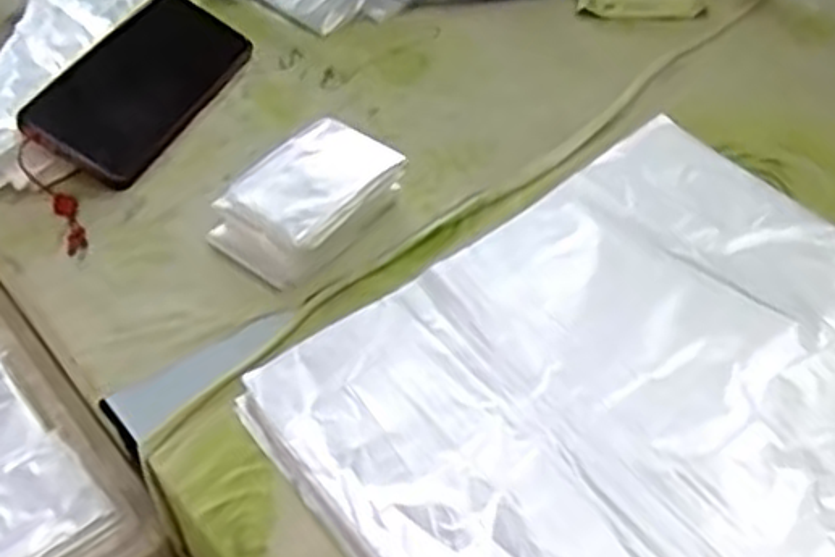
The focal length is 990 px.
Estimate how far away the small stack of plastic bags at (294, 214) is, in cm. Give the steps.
Endpoints: (239, 264), (369, 136)
True size ≈ 10.4 cm
Size in the image = sqrt((369 - 239)^2 + (264 - 136)^2) = 182 px
Distance from the camera = focal length * true size / size in the image = 990 * 10.4 / 182 = 56.6 cm
